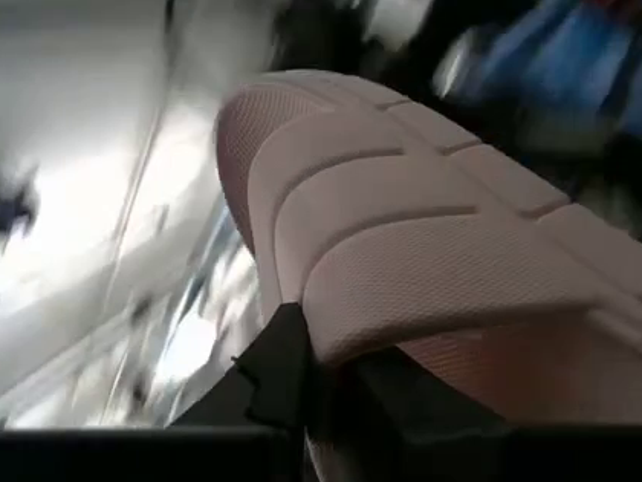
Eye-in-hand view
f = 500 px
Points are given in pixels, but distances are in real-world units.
Q: Calculate the distance from pixel 376,265 to pixel 138,43.
A: 2.95 metres.
Q: Which is at a greater distance from the camera, pixel 144,57 or pixel 460,297?
A: Pixel 144,57.
Q: How far is pixel 104,17 from me, looking through this camera?
A: 2.35 metres.
Q: is pixel 327,254 more distant from the lens than pixel 138,43
(yes/no)
A: No.
Q: Along the viewing direction, how far away is pixel 153,51?
A: 2.76 metres.
Q: How far is pixel 327,254 to pixel 153,51?
A: 3.04 metres.
Q: From the camera, how far is pixel 376,265?
A: 0.09 metres.
Q: Estimate how far pixel 144,57 lies from pixel 104,17 in the physical scene.
A: 0.39 metres.
